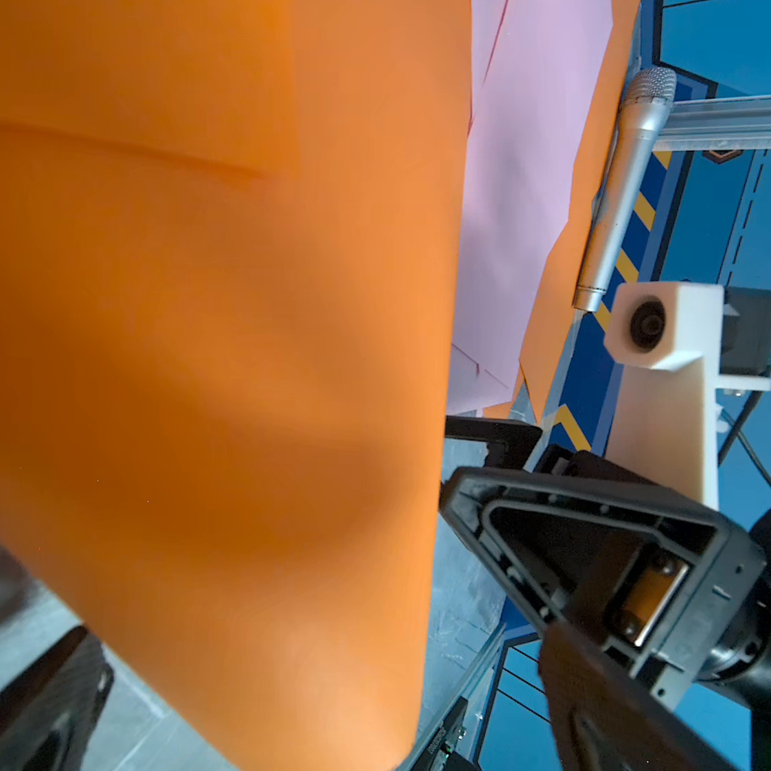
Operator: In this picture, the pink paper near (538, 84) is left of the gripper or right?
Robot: right
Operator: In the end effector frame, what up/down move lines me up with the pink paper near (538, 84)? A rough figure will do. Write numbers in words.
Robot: up by one hundred fifteen millimetres
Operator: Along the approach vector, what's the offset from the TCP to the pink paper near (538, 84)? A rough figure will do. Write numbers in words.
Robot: two hundred fifty-six millimetres
